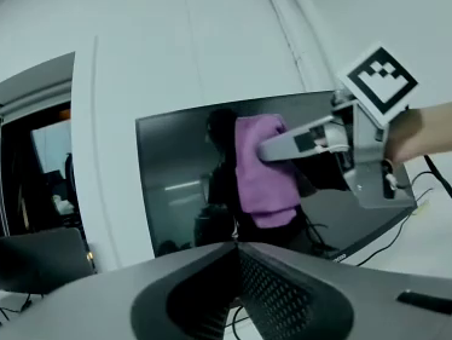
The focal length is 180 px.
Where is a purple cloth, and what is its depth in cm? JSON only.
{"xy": [268, 191], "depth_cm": 22.4}
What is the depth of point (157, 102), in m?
0.713
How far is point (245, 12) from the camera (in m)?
0.913
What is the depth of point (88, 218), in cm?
55.4
